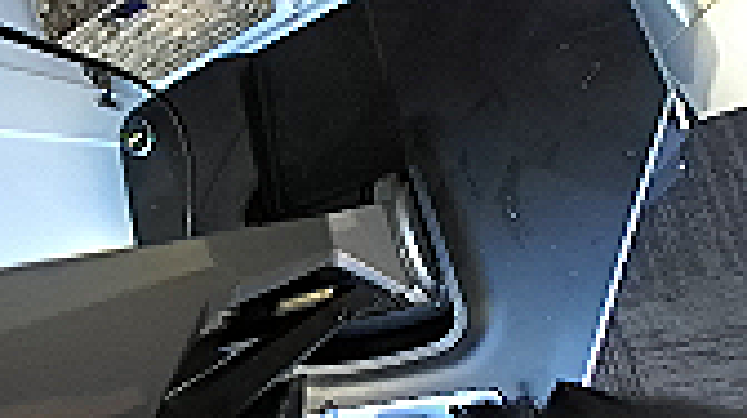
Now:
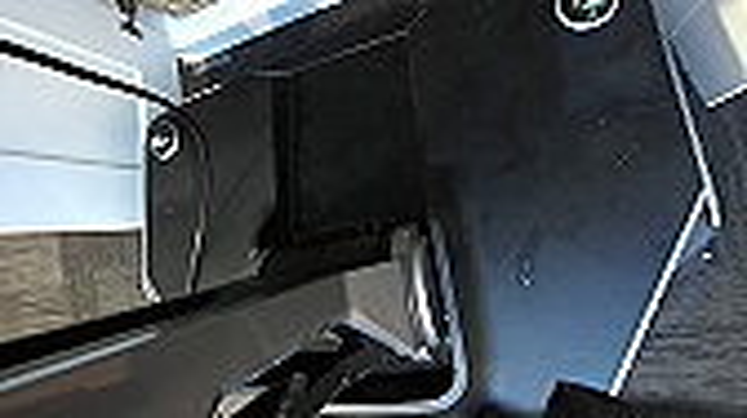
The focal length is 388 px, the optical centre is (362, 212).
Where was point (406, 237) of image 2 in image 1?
[388, 185]
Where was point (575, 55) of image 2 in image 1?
out of view
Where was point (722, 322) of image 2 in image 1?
[711, 237]
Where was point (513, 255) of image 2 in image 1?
[495, 191]
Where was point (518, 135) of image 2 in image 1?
[483, 73]
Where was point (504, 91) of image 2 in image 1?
[465, 31]
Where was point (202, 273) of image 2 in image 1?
hidden
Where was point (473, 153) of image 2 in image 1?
[443, 98]
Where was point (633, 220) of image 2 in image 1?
[606, 136]
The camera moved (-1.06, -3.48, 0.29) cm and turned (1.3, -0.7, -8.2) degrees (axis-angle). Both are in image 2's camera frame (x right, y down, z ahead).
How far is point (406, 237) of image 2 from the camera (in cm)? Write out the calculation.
Match in image 1: (388, 185)
Lens distortion: small
With the camera's turn undone = (388, 185) rotated by (-1.3, 0.7, 8.2) degrees = (396, 198)
Disparity in y = 198 - 237 = -39 px
Pixels from centre = 198 - 212 = -14 px
Depth = (focal length * move down - pixels from centre * move ahead) / disparity = (388 * (-3.48) - (-14) * 0.29) / (-39) = (-1350.24 - (-4.06)) / (-39) = -1346.18 / (-39) = 34.5 cm
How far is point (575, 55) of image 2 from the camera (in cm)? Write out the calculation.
Match in image 1: out of view, so can't triangulate
Depth by eye ~ 37.2 cm
